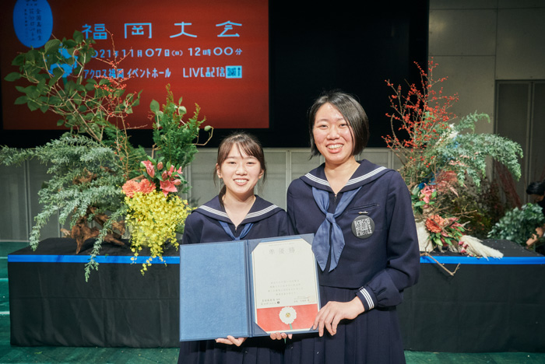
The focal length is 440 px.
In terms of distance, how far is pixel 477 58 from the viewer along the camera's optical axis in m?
5.80

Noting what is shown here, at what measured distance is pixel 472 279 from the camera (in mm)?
2938

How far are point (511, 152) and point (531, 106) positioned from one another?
12.6 feet

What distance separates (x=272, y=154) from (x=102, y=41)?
2.55 meters

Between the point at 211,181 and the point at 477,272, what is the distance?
3.77 meters

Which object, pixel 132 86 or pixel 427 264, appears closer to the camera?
pixel 427 264

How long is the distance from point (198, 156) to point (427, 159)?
11.9ft

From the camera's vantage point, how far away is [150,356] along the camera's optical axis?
118 inches

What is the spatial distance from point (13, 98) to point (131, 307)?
396 cm

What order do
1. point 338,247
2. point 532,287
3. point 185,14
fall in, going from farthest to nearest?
point 185,14
point 532,287
point 338,247

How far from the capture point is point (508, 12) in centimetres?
572

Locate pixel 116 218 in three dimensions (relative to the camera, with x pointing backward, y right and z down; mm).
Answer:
(-2896, -1031, 239)

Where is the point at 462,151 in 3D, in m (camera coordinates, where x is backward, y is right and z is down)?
(-2.78, 1.20, -0.19)

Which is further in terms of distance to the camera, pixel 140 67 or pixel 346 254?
pixel 140 67

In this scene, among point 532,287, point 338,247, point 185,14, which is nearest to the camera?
point 338,247

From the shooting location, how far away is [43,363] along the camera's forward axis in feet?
9.58

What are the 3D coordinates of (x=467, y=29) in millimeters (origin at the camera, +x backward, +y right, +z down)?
(-5754, 2558, -1997)

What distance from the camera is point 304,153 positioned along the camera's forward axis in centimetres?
587

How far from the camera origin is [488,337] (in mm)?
2977

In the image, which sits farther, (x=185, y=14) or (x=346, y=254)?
(x=185, y=14)

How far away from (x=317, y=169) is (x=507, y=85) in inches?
208

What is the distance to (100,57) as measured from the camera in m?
5.40

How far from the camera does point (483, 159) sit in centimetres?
278
